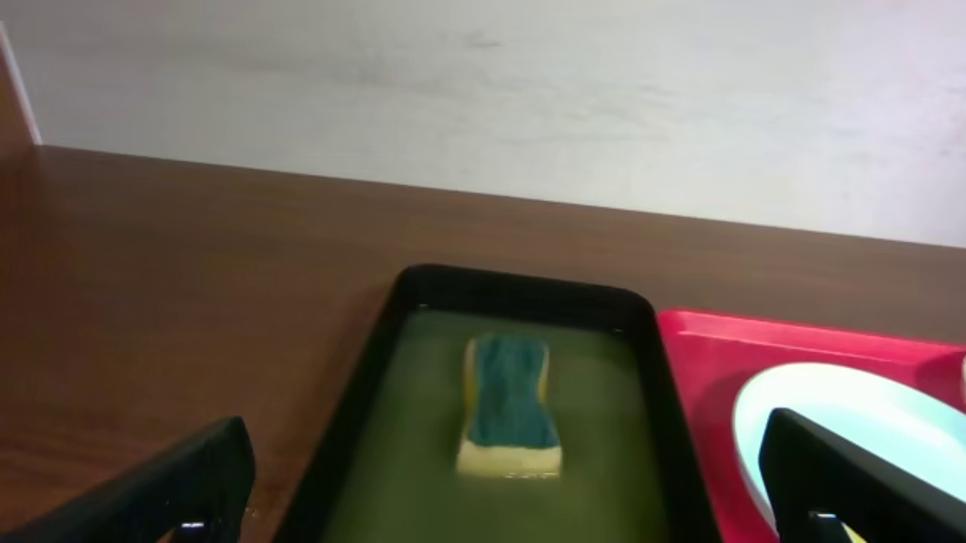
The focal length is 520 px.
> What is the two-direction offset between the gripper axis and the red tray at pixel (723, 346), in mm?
right: 168 mm, down: 170 mm
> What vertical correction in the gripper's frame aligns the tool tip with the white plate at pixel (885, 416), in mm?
down: 180 mm
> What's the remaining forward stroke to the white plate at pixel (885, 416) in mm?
about 198 mm
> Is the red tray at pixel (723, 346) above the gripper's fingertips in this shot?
yes
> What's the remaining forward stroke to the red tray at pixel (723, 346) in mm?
about 265 mm
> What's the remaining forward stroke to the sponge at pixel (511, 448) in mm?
about 131 mm
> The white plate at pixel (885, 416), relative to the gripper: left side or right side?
right
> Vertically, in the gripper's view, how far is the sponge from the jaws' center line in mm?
down: 139 mm
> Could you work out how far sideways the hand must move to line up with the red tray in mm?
right: 168 mm
